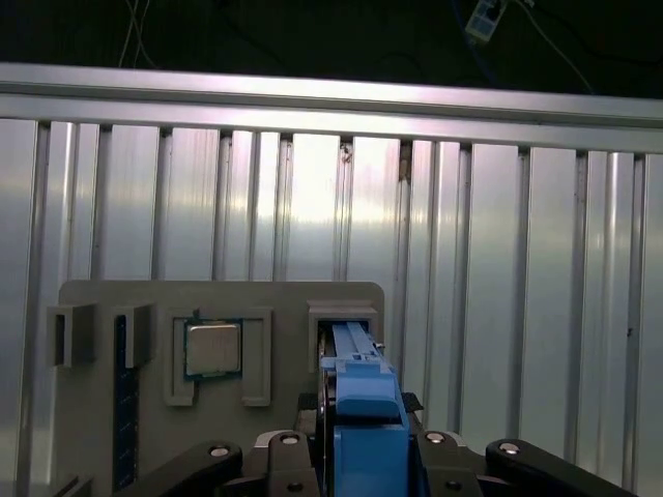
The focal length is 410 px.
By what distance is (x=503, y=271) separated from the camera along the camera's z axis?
0.903ft

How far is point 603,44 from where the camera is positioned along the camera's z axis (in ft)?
3.725

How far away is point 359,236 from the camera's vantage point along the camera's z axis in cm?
27.3

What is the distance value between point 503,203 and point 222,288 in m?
0.194

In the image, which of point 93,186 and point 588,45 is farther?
point 588,45

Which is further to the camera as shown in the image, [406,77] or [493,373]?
[406,77]

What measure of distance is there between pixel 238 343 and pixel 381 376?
144 mm

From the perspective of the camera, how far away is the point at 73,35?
1.095 metres

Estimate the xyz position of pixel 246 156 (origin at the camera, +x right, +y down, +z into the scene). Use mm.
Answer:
(-55, -64, 273)

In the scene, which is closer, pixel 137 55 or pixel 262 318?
pixel 262 318

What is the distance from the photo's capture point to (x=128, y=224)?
0.887 ft

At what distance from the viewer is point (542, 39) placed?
3.689ft

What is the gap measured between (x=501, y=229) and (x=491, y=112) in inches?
3.14

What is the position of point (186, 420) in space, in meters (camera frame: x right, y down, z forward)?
(-0.090, 0.106, 0.258)

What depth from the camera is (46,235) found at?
268 millimetres

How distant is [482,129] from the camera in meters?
0.275

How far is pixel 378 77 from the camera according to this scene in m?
1.100

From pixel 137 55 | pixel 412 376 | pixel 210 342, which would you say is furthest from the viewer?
pixel 137 55

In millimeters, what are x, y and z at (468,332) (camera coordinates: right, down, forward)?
(93, 53, 273)

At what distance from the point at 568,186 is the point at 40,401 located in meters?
0.379

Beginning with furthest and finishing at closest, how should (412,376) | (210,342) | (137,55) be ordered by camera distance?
(137,55), (412,376), (210,342)

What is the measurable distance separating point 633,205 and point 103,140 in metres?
0.363
